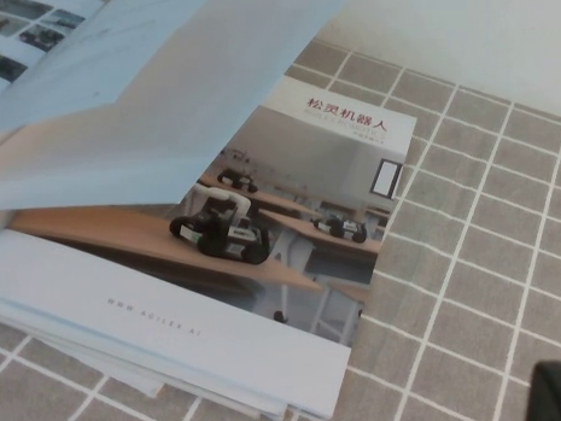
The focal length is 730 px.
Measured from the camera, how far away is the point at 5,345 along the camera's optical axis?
0.388 m

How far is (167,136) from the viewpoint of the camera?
1.455 feet

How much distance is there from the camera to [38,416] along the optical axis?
1.182ft

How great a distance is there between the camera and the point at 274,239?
457mm

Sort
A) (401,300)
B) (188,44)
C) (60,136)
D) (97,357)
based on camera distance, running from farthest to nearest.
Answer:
1. (188,44)
2. (60,136)
3. (401,300)
4. (97,357)

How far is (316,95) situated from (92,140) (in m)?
0.191

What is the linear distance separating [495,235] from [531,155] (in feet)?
0.355

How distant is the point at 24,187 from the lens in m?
0.447

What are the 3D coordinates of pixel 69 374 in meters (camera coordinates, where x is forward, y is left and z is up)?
(0.379, 0.109, -0.085)

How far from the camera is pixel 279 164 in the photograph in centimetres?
51.2

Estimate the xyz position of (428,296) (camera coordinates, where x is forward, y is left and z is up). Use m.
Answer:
(0.452, -0.092, -0.053)

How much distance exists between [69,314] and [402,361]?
0.186 meters

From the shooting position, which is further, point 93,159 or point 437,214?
point 437,214

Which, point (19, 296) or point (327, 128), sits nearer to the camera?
point (19, 296)

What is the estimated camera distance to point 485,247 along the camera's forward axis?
49.1 centimetres

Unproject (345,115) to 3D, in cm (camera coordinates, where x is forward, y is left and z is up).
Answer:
(57.0, -5.1, 7.4)

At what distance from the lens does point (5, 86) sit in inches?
20.83

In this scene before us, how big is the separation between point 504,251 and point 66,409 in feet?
0.966

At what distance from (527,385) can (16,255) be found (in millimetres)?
300

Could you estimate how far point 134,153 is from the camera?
0.444 m

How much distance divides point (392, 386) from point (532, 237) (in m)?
0.173

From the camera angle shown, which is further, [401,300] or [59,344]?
[401,300]

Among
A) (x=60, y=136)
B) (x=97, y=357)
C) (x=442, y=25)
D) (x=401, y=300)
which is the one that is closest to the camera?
(x=97, y=357)
